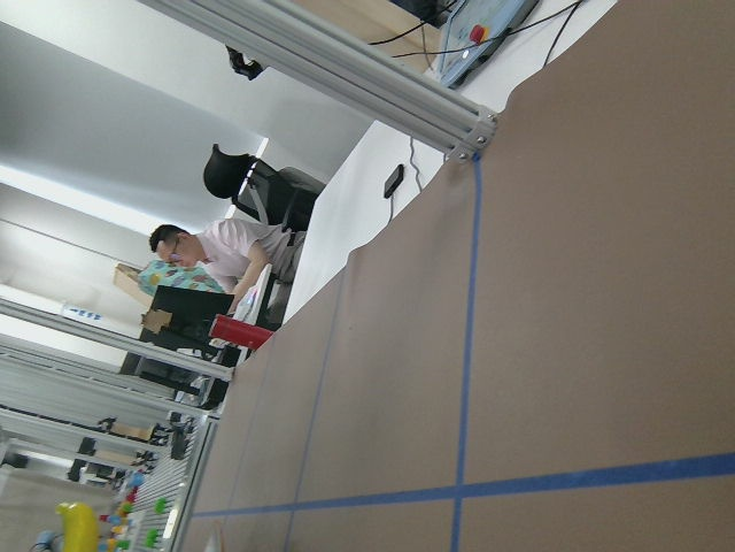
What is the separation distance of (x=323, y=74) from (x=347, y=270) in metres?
0.432

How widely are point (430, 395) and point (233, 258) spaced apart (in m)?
2.316

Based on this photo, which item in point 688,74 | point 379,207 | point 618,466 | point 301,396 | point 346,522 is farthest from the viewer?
point 379,207

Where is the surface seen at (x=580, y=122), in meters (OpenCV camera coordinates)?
(0.187, -0.133, 0.465)

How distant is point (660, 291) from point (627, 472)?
0.111m

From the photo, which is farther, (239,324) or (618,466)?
(239,324)

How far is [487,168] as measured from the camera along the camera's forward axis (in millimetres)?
591

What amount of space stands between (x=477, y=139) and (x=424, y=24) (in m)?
0.776

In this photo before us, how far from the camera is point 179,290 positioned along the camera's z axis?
88.20 inches

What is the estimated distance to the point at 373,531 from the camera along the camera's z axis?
541 mm

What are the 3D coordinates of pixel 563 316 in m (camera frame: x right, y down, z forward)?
(0.148, 0.032, 0.400)

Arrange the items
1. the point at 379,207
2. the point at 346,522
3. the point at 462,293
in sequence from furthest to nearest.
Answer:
1. the point at 379,207
2. the point at 346,522
3. the point at 462,293

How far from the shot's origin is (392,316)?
2.253 ft

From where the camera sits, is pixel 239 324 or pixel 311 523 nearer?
pixel 311 523

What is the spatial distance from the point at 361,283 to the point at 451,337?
0.326 metres

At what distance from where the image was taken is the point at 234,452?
122.4cm

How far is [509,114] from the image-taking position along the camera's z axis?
587 millimetres

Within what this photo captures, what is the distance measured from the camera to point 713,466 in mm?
264

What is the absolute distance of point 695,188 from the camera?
332 mm

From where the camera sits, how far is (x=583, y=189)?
1.407ft

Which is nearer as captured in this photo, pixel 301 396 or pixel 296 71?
pixel 296 71

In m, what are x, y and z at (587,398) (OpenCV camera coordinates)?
(0.146, 0.083, 0.353)

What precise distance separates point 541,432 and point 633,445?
7.8 cm
